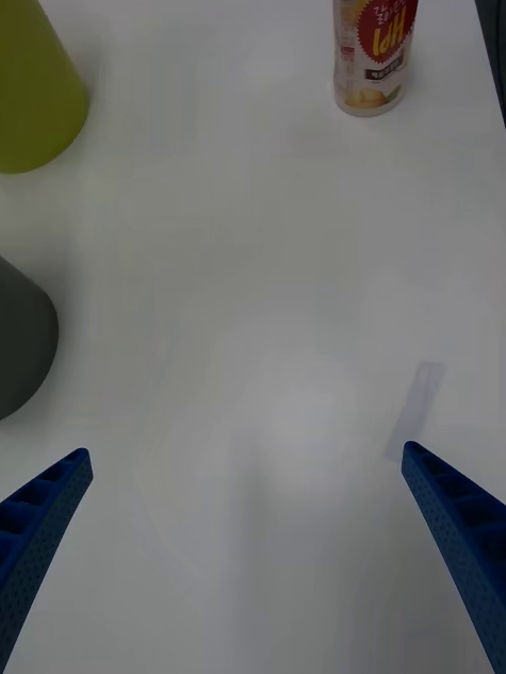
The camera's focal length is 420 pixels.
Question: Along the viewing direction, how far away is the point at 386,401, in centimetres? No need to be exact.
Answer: 33 centimetres

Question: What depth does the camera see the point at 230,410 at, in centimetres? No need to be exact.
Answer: 35 centimetres

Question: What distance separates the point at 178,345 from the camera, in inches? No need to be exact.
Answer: 15 inches

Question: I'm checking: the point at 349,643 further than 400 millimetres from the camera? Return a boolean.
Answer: false

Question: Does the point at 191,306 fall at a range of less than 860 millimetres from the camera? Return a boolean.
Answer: true

